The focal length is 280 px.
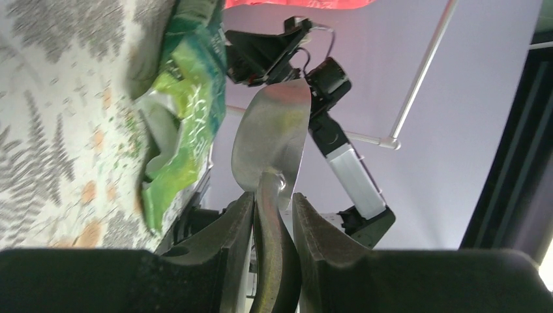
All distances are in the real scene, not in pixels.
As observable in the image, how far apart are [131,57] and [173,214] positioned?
307 millimetres

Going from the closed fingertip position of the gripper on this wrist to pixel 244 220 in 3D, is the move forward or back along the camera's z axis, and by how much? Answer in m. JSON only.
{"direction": "back", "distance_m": 0.048}

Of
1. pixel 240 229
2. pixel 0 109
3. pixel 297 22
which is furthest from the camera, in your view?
pixel 297 22

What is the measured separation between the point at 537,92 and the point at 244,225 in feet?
9.299

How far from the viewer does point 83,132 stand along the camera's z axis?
7.92 inches

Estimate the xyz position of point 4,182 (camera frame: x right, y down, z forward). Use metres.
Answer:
(-0.139, 0.012, 0.141)

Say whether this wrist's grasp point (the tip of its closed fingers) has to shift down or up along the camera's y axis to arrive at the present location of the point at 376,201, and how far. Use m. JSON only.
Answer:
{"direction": "down", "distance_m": 0.070}

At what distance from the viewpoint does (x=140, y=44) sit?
278mm

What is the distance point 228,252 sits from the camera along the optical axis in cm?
7.0

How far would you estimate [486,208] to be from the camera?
2.301 m

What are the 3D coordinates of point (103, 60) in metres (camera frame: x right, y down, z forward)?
(-0.136, -0.077, 0.215)

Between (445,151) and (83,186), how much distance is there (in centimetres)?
102.6

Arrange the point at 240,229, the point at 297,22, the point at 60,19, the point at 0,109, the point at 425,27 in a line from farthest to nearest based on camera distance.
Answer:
the point at 425,27
the point at 297,22
the point at 60,19
the point at 0,109
the point at 240,229

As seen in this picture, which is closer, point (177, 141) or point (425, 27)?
point (177, 141)

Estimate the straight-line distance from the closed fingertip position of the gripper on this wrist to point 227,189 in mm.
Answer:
807

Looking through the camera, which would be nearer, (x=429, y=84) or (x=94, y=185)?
(x=94, y=185)

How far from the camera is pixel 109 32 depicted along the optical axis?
219mm

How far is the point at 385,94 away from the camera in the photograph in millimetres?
875

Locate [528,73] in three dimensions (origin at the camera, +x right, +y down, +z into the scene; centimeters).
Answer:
(196.8, -67.8, 217.7)

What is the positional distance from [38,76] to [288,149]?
0.145m

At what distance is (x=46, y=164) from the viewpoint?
169mm

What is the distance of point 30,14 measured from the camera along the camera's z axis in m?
0.144

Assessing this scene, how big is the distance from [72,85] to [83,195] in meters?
0.082

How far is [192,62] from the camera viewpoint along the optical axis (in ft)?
1.014

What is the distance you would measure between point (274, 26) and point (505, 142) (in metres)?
2.351

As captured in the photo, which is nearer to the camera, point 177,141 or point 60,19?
point 60,19

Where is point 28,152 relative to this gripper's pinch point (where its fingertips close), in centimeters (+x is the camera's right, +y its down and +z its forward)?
(-13.6, -2.2, 0.4)
